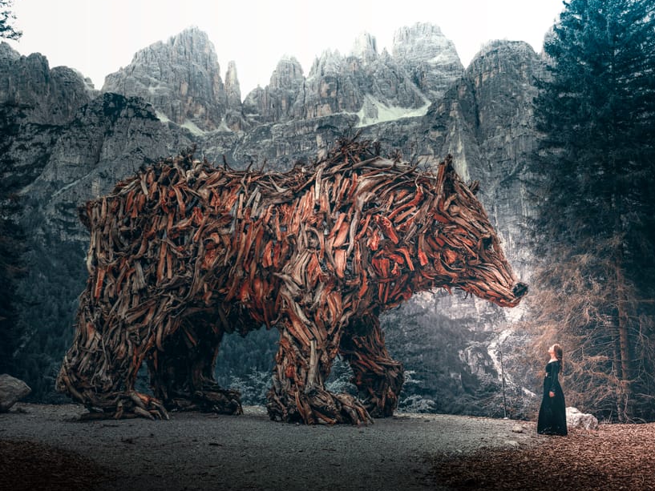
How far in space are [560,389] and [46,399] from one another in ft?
41.6

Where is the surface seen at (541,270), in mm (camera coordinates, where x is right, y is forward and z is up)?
(5088, 13273, -589)

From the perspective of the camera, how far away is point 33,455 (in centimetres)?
444

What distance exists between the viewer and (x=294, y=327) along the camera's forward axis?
7.33 metres

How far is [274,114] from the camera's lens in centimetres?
5143

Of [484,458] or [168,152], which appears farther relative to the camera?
[168,152]

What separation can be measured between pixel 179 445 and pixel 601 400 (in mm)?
8850

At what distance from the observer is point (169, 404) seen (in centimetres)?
929

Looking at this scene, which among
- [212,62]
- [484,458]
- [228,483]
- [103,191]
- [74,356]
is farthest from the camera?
[212,62]

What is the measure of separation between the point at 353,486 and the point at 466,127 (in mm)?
34228

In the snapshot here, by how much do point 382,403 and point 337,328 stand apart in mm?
2007

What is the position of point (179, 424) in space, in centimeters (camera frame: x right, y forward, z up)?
(-188, 695, -228)

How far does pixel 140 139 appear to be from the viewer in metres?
32.3

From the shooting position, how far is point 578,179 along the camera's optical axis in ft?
41.1

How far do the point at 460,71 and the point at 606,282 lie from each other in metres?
43.8

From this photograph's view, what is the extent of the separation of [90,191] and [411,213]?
25.8 meters

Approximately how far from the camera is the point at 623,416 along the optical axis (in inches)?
407

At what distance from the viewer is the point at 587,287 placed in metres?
11.9

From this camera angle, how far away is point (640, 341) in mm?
10839

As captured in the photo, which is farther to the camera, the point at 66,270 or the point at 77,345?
the point at 66,270

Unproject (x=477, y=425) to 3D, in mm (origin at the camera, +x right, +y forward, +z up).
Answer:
(2083, 7750, -2510)

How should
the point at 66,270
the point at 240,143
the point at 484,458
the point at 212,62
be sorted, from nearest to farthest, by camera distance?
1. the point at 484,458
2. the point at 66,270
3. the point at 240,143
4. the point at 212,62

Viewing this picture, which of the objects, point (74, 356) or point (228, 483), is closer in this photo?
point (228, 483)
